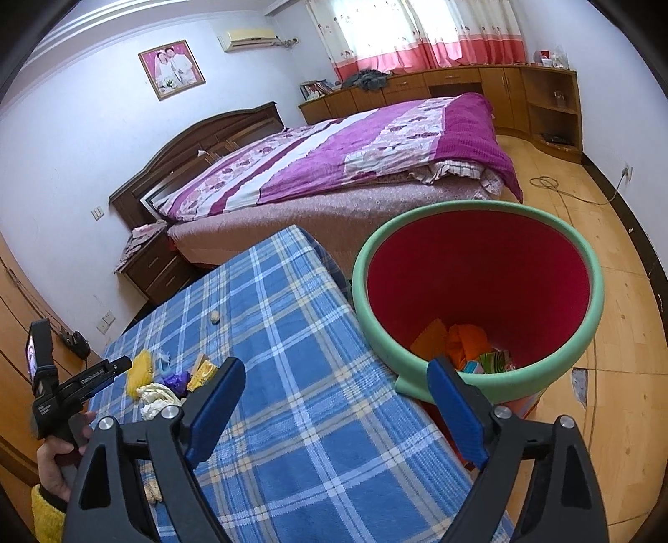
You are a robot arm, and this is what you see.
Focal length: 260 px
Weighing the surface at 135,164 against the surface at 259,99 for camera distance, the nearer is the surface at 135,164.
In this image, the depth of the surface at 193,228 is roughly 1.29 metres.
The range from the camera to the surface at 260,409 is 0.21 metres.
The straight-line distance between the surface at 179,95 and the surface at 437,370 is 2.78 metres.
